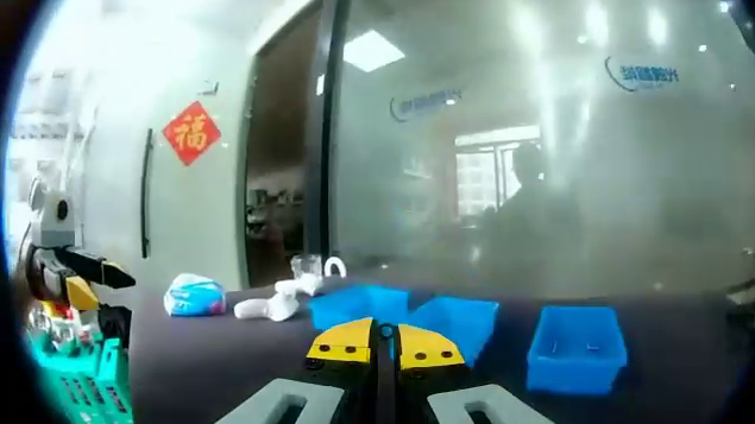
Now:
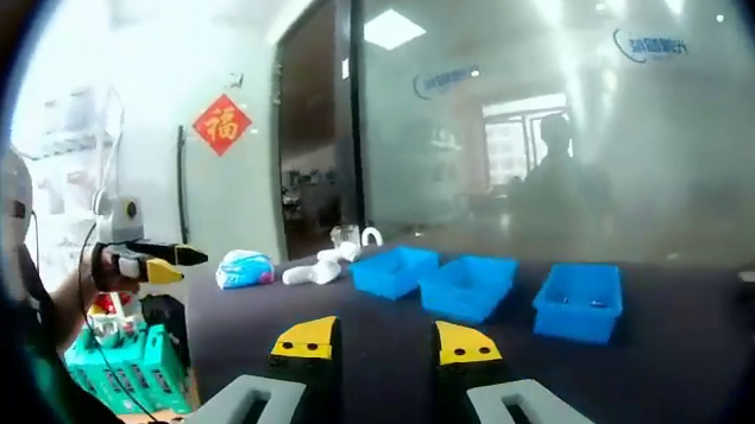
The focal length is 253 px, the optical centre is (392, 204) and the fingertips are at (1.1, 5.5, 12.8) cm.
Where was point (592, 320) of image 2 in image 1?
[594, 373]
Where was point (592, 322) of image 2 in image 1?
[594, 375]
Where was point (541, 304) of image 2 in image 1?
[536, 358]
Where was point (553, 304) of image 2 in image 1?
[550, 358]
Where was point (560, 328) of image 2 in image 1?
[558, 383]
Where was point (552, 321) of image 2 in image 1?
[549, 375]
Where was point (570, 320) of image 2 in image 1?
[569, 374]
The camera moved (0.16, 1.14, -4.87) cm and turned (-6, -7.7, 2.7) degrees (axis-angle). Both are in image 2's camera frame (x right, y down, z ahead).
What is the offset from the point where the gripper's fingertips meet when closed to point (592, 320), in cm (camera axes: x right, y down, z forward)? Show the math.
Match in image 1: (594, 373)
Lens distortion: too large to triangulate
Depth by eye ~ 20.3 cm
Right of the camera ~ 23.5 cm
Down from the camera ~ 13.5 cm
From the fingertips = (right, down, depth) - fingertips = (23.5, 13.5, 20.3) - (1.1, 5.5, 12.8) = (22.4, 8.0, 7.5) cm
Between the fingers? no
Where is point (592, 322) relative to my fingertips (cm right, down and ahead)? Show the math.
Match in image 1: (594, 375)
Lens distortion: too large to triangulate
Depth by eye ~ 20.2 cm
Right of the camera ~ 23.5 cm
Down from the camera ~ 13.8 cm
From the fingertips = (right, down, depth) - fingertips = (23.5, 13.8, 20.2) - (1.1, 5.5, 12.8) = (22.4, 8.3, 7.4) cm
Between the fingers? no
